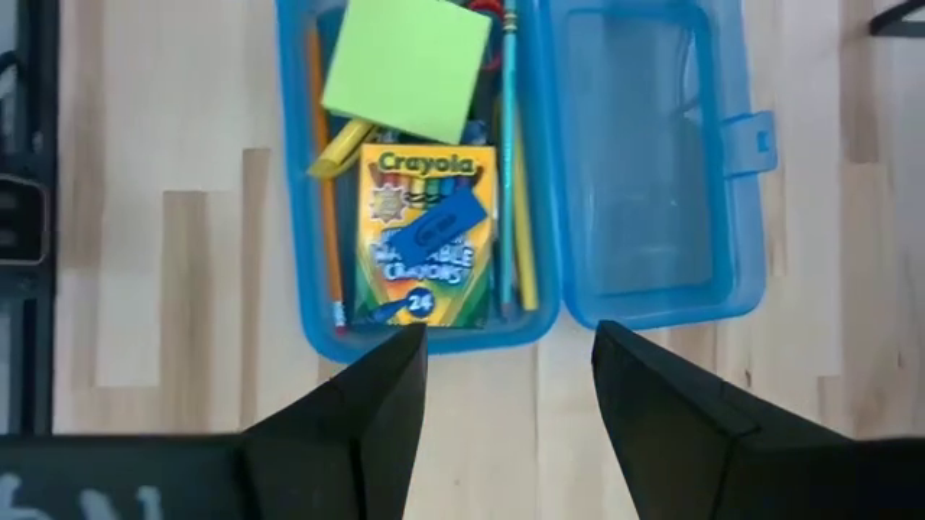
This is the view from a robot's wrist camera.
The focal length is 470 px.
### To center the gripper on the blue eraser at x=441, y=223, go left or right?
left

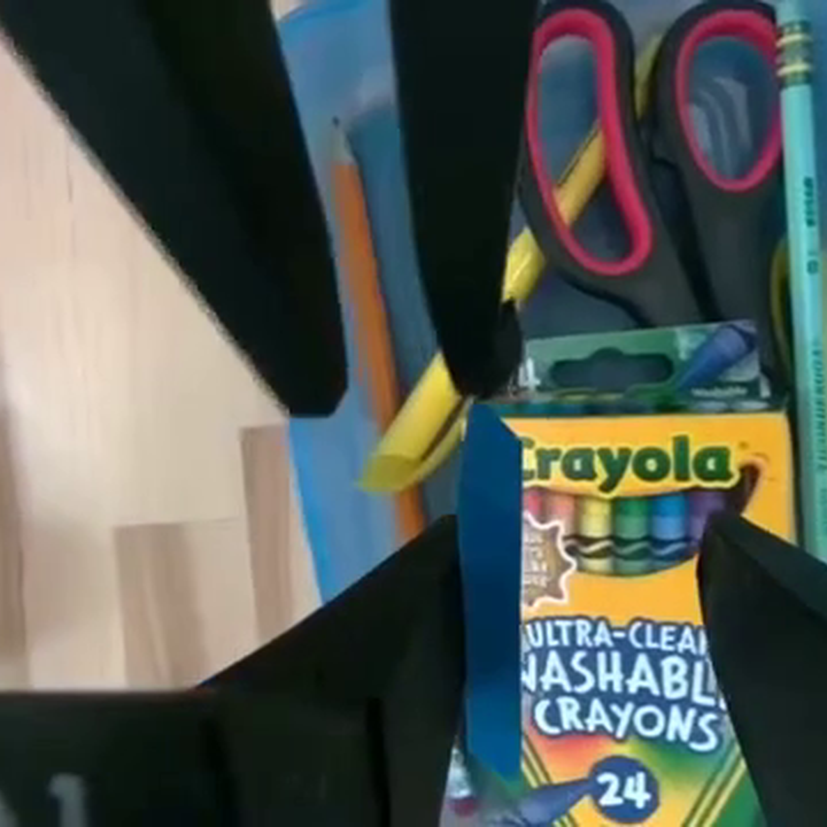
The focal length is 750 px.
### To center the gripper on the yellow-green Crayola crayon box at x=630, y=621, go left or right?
right

